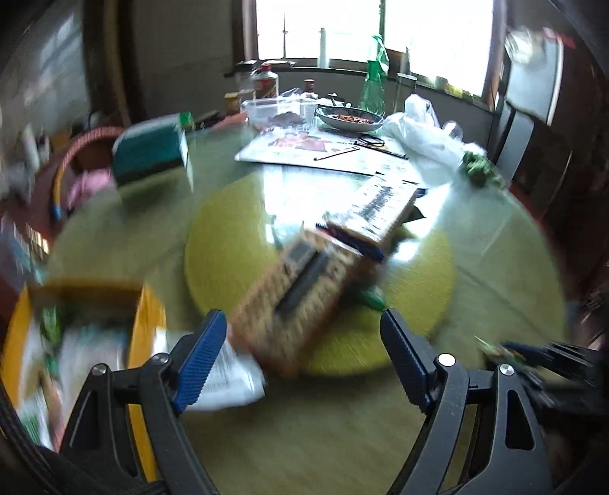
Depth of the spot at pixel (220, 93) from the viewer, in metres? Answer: about 1.233 m
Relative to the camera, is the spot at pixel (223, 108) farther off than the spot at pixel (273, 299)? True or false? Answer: true
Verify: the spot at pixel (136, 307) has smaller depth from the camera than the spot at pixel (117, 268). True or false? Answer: true
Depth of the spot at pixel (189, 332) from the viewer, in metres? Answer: about 0.194 m
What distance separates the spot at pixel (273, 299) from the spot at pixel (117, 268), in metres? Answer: about 0.225 m
